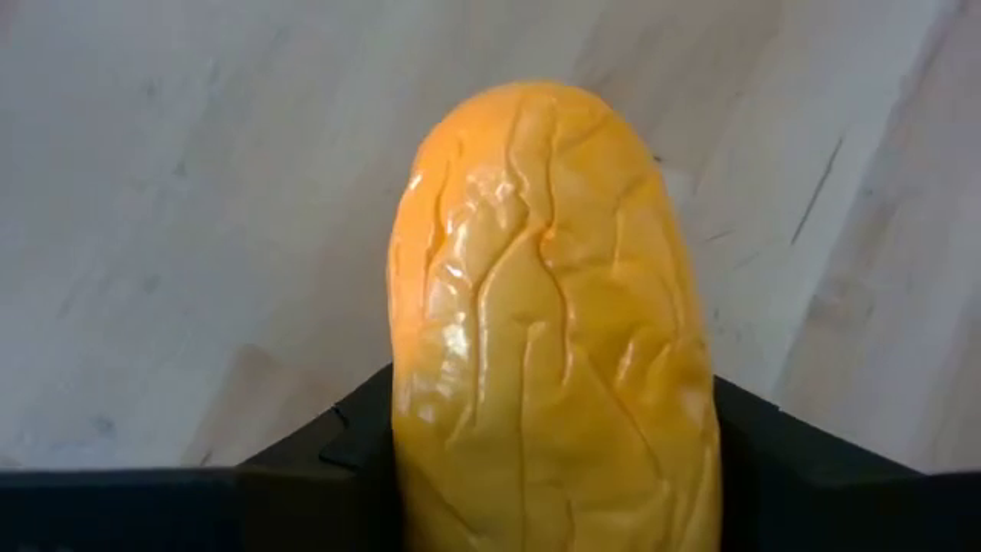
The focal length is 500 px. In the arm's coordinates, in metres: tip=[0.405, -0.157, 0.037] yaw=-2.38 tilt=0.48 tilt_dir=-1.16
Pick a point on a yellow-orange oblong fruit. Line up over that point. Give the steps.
Yellow-orange oblong fruit: pixel (557, 427)
Spot straight below the gripper: (540, 367)
Error right in the image: about -0.010 m (measured in the arm's xy plane; from this camera angle, the point appears right of the landing spot)
Error up in the image: about -0.004 m
Image right, in the arm's axes = (cos(yaw), sin(yaw)) = (cos(-2.38), sin(-2.38)) = (-0.724, -0.690)
Image up, in the arm's axes = (-sin(yaw), cos(yaw)) = (0.690, -0.724)
Move = error right * image right + error up * image up = -0.010 * (-0.724, -0.690) + (-0.004) * (0.690, -0.724) = (0.004, 0.010) m
New position = tip + move = (0.405, -0.157) + (0.004, 0.010) = (0.409, -0.147) m
Length of the move = sqrt(0.004^2 + 0.010^2) = 0.011 m
Lined up already (within 0.02 m)? 0.011 < 0.02, so yes
